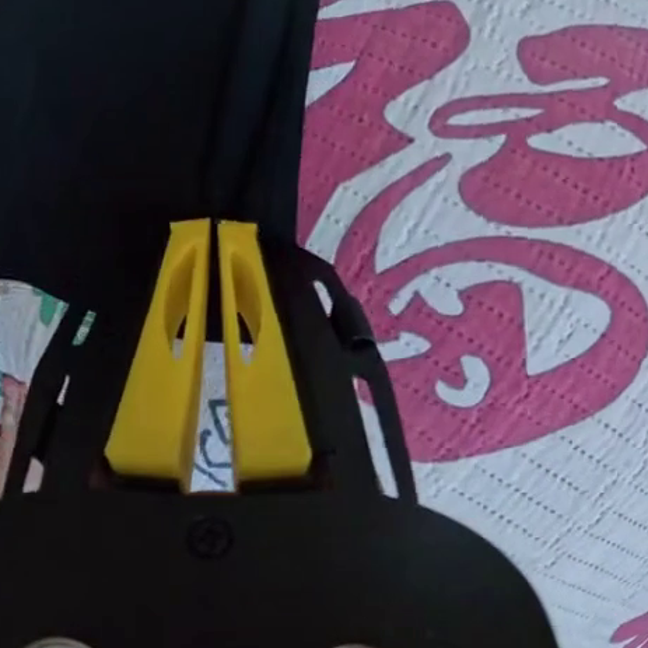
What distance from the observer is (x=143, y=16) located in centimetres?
14.2

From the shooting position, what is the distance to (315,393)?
7.7 cm

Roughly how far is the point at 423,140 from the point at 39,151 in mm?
205

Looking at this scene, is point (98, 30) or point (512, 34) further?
point (98, 30)

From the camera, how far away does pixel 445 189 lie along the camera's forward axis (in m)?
0.126

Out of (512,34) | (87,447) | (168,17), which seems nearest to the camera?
(87,447)

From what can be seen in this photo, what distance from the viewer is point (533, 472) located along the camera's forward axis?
0.136m

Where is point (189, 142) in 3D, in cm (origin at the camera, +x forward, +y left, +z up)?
(14.8, 5.6, 7.8)

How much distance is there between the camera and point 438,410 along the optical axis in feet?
0.463

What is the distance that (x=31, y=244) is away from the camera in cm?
18.1

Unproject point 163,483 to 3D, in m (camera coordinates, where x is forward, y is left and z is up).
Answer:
(0.061, 0.025, -0.028)

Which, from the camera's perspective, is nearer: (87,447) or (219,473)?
(87,447)

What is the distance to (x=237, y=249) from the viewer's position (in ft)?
0.328

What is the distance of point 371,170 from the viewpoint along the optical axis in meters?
0.131

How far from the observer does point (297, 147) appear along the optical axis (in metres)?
0.136

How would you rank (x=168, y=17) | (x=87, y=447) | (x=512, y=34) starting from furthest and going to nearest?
(x=168, y=17)
(x=512, y=34)
(x=87, y=447)

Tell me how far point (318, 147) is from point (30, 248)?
0.178m

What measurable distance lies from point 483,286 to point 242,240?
0.081m

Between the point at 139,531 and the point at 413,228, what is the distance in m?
0.117

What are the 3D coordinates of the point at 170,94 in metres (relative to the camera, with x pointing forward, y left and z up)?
(0.147, 0.067, 0.103)

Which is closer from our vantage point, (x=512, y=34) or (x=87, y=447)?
(x=87, y=447)

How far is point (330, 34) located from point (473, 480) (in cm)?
17.5

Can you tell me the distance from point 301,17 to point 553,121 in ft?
0.336
